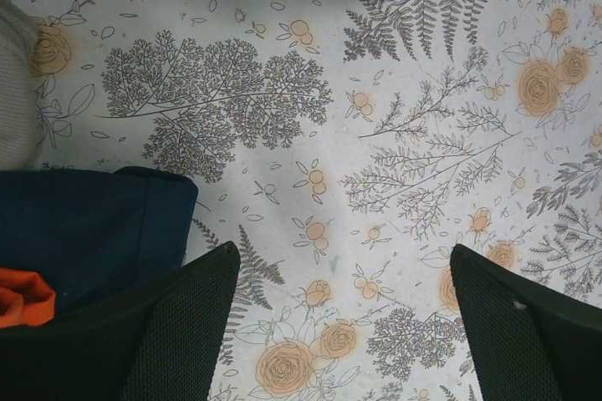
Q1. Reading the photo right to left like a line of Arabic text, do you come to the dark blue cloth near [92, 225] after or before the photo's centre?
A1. After

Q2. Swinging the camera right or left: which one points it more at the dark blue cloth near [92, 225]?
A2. Left

